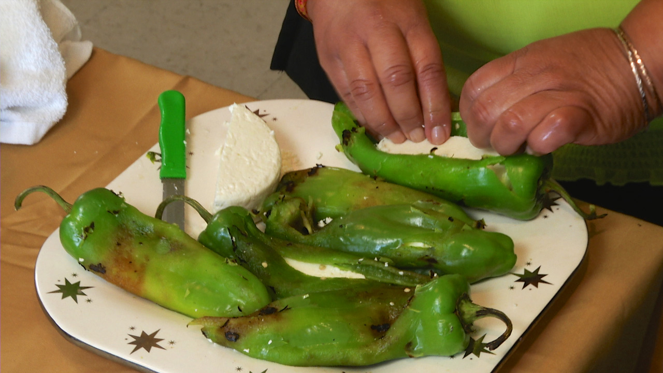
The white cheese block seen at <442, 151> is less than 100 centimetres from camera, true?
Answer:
yes
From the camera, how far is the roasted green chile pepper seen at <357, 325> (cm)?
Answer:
~51.2 centimetres
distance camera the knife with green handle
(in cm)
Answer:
~63.1 centimetres
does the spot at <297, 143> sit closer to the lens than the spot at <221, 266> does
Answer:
no
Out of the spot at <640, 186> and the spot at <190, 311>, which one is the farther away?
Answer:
the spot at <640, 186>
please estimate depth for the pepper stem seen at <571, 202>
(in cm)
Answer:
~57.6 centimetres
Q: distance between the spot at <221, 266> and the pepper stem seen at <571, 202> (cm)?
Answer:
~21.5 centimetres
